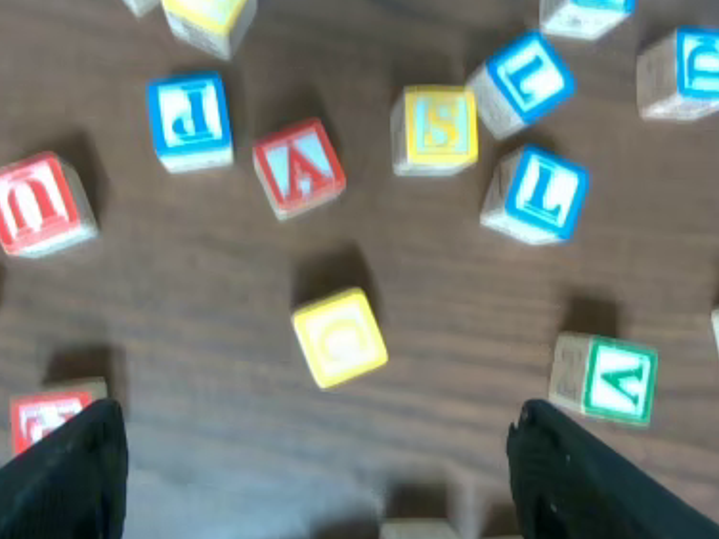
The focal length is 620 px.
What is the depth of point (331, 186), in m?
0.248
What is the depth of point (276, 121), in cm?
28.0
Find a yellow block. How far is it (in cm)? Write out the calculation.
Pixel: (333, 322)
Edges: (325, 298), (354, 375)
Size in pixels = sqrt((354 - 325)^2 + (375 - 298)^2) = 82 px
Real size ≈ 3.2 cm
Distance = focal length * real size / size in pixels = 620 * 3.2 / 82 = 24.2 cm
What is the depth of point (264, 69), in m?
0.282
